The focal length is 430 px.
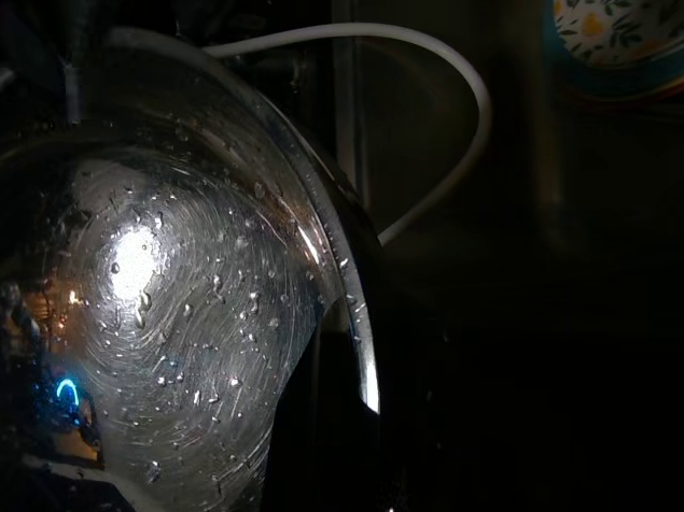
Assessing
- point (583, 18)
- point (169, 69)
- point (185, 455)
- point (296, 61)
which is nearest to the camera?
point (169, 69)

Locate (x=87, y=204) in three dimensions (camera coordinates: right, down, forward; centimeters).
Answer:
(-9.0, -1.8, 14.9)

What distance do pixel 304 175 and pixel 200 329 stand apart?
0.08 metres

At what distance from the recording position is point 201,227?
14.0 cm

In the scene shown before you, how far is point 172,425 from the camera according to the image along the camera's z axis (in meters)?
0.14

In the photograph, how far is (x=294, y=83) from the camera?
444 millimetres

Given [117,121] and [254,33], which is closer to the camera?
[117,121]

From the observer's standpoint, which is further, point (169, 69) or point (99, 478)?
point (99, 478)

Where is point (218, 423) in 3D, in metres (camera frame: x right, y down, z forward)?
(-0.040, 0.055, 0.138)

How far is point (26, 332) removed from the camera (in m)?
0.15

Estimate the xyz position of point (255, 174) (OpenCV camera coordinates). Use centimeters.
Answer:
(-2.5, -2.3, 12.4)

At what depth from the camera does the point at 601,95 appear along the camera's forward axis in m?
0.30

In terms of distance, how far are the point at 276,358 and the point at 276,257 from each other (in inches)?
1.22

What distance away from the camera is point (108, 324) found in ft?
0.50

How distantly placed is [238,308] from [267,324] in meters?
0.01

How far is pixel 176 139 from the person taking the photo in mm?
133

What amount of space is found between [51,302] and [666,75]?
0.34m

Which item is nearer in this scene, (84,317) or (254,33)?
(84,317)

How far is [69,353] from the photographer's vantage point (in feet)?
0.51

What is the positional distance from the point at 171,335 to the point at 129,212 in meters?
0.04

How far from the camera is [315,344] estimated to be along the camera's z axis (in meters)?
0.08

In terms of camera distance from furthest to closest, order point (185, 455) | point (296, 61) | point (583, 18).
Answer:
point (296, 61) > point (583, 18) > point (185, 455)
